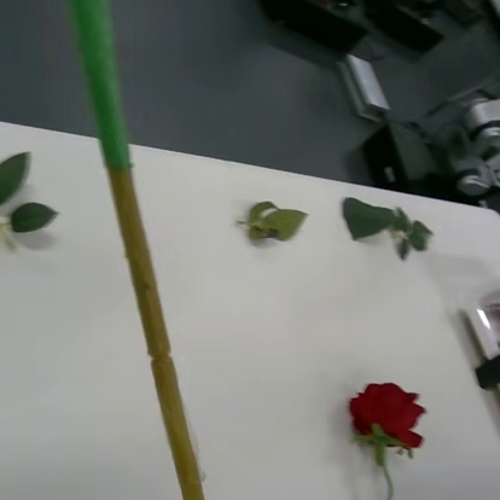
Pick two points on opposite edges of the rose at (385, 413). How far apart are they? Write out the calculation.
True span ≈ 7.8 cm
Edge pixels: (349, 407), (416, 419)
Span in pixels = √((416 - 349)² + (419 - 407)²) = 68 px
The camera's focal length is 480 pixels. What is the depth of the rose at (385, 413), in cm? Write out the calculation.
Depth = focal length · true span / span in pixels = 480 · 7.8 / 68 = 55.1 cm
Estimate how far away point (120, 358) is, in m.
0.458
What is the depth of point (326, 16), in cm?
262.6
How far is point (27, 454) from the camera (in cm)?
37.9
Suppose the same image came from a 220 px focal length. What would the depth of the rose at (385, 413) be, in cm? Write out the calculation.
Depth = focal length · true span / span in pixels = 220 · 7.8 / 68 = 25.2 cm
